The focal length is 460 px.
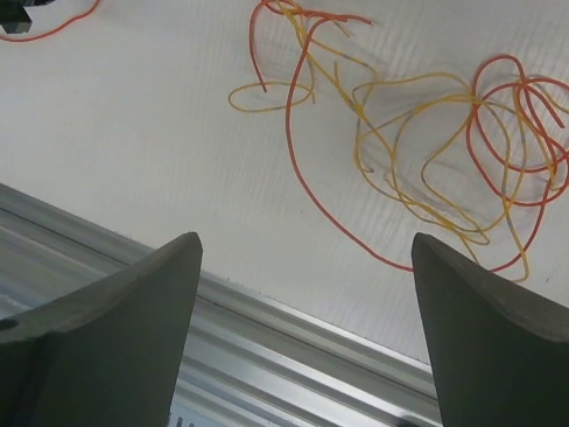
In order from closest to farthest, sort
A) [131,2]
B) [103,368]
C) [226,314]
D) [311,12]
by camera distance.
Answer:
1. [103,368]
2. [311,12]
3. [131,2]
4. [226,314]

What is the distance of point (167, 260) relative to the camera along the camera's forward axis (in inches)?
4.71

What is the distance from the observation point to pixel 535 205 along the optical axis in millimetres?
253

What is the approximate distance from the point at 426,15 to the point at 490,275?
188 mm

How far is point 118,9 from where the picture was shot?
30.0 cm

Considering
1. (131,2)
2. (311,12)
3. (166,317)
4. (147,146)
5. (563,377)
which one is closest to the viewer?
(563,377)

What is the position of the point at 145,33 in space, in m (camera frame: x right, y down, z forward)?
(-0.090, -0.118, 0.299)

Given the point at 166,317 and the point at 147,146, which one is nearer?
the point at 166,317

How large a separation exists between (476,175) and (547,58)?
71 millimetres

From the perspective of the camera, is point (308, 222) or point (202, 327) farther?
point (202, 327)

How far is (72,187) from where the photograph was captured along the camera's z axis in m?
0.357

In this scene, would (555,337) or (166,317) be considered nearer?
(555,337)

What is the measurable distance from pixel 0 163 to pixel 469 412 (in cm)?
38.9

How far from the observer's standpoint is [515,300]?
89 mm

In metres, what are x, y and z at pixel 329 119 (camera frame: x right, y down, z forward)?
(0.028, -0.059, 0.279)

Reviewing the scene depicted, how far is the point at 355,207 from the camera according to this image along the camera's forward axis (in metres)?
0.293

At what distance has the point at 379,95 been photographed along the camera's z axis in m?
0.264

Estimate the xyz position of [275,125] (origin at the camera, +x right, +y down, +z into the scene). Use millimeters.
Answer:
(-5, -57, 291)

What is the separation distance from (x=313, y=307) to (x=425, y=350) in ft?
0.266

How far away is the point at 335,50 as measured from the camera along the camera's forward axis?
26.5 centimetres

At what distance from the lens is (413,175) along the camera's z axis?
27.5cm

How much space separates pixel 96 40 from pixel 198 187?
12.0cm

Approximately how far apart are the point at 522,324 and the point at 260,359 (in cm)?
29.6
